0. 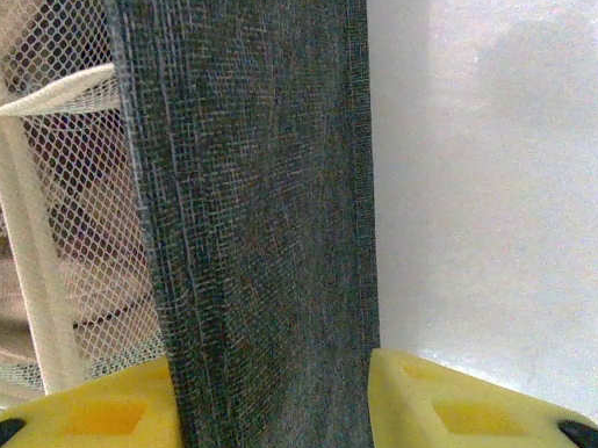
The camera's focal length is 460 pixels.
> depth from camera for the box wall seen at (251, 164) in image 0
approximately 7.6 cm
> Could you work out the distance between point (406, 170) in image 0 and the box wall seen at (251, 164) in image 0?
approximately 8.3 cm
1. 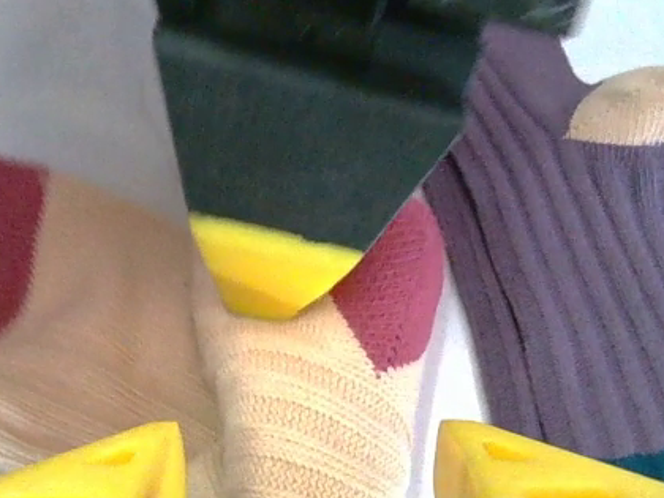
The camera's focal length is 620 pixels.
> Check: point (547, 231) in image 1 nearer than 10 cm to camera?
no
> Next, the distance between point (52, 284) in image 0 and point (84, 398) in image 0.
approximately 5.8 cm
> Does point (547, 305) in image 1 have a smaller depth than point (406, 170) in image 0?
no
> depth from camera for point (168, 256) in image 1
approximately 16.9 cm
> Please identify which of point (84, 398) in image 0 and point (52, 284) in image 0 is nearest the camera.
point (84, 398) in image 0
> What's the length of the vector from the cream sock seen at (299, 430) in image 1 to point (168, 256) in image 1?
approximately 6.8 cm
